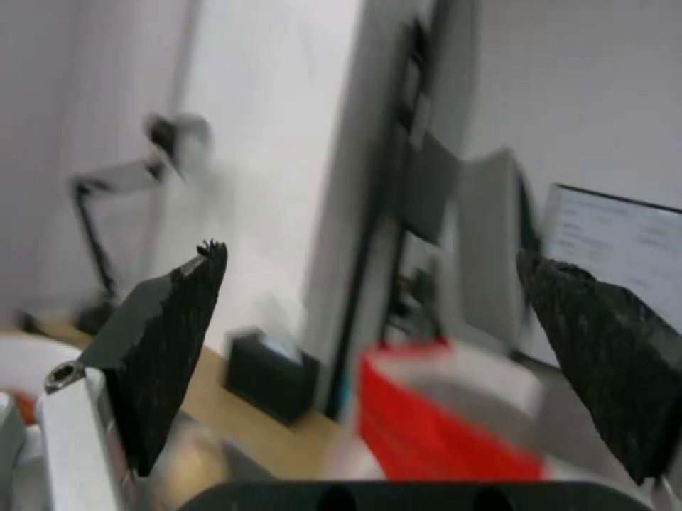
closer one? the surface at (285, 111) / the surface at (593, 215) Answer: The surface at (285, 111).
Check if the surface at (280, 170) is closer to camera than the surface at (128, 154). (yes/no) Answer: Yes.
What is the depth value of the surface at (337, 85) (cm)? Answer: ~85.2 centimetres.
What's the z-distance of the surface at (590, 153) from the camera (cm)? Answer: ~224.3 centimetres.
The surface at (590, 153) from the surface at (337, 85), distance (cm)? Answer: ~215.7 centimetres.
